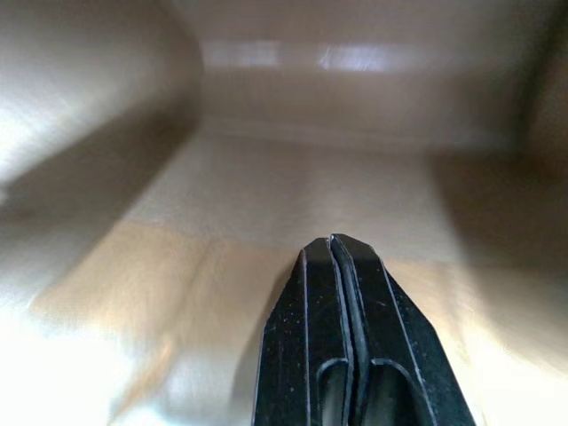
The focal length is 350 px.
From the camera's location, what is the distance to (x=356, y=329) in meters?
0.061

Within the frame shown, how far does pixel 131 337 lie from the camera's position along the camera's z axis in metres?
0.096

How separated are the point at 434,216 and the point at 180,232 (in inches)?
3.69

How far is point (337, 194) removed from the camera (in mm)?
146

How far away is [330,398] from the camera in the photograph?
0.205ft

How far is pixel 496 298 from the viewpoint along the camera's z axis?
0.097 meters

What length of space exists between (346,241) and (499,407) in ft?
0.171

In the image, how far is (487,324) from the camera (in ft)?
0.302

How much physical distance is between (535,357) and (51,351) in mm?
128

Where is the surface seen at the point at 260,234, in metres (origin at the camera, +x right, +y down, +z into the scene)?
(-0.007, 0.008, 0.126)

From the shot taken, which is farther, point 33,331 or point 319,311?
point 33,331

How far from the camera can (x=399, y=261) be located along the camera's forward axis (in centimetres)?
11.1

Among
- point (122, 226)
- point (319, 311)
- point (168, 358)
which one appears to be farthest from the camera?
point (122, 226)

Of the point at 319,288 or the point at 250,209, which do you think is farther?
the point at 250,209

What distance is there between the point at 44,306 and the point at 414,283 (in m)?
0.111

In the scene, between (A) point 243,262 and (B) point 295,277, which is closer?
(B) point 295,277

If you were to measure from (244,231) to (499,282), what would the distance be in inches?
3.23

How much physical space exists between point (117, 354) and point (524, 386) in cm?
10.4

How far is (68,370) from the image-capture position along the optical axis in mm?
95

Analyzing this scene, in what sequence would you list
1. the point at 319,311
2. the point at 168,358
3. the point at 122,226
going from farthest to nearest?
the point at 122,226 → the point at 168,358 → the point at 319,311

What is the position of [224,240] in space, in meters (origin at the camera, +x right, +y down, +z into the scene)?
(-0.019, 0.011, 0.125)

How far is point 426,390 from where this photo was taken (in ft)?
0.182

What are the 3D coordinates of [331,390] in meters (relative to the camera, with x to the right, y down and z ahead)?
(0.009, 0.032, 0.061)
